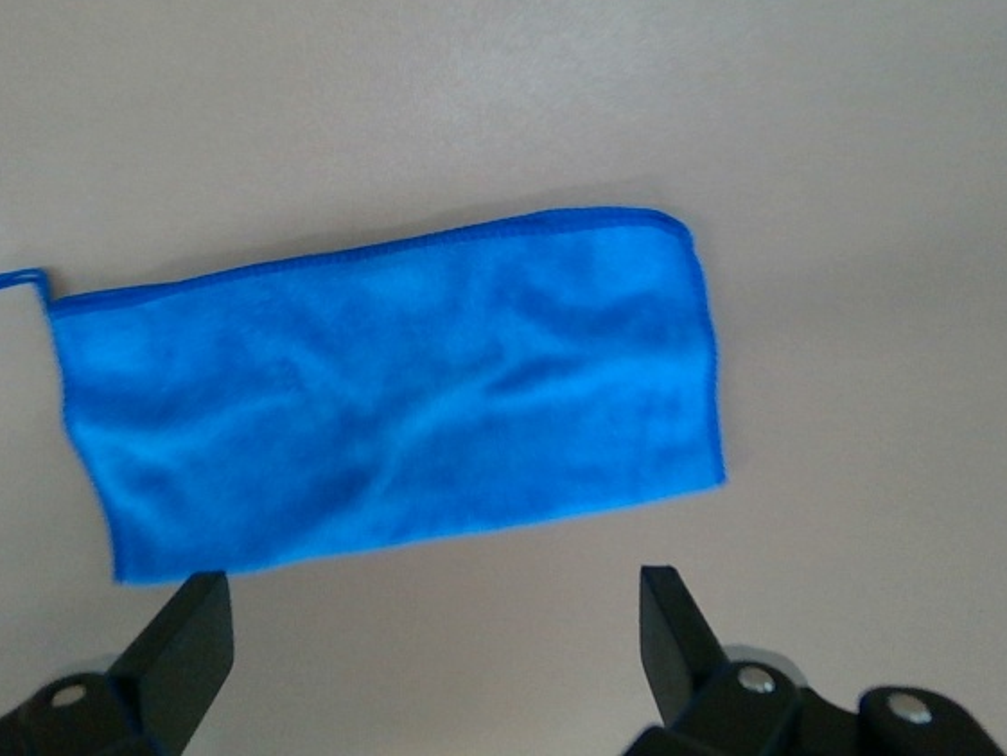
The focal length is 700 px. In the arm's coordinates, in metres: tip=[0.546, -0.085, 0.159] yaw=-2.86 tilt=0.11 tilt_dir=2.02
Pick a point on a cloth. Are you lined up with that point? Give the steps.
Cloth: at (499, 374)
Where the gripper would land: (448, 379)
Offset right in the picture: about 0.023 m
Offset up in the picture: about 0.002 m
Picture right, in the arm's axes = (cos(yaw), sin(yaw)) = (cos(-2.86), sin(-2.86)) = (-0.961, -0.278)
Picture up, in the arm's axes = (-sin(yaw), cos(yaw)) = (0.278, -0.961)
Move = offset right * picture right + offset up * picture up = 0.023 * (-0.961, -0.278) + 0.002 * (0.278, -0.961) = (-0.022, -0.008) m
Target = tip + move = (0.546, -0.085) + (-0.022, -0.008) = (0.524, -0.093) m
Length of the move = sqrt((-0.022)^2 + (-0.008)^2) = 0.023 m
Lined up (within 0.02 m)? 0.023 >= 0.02, so no
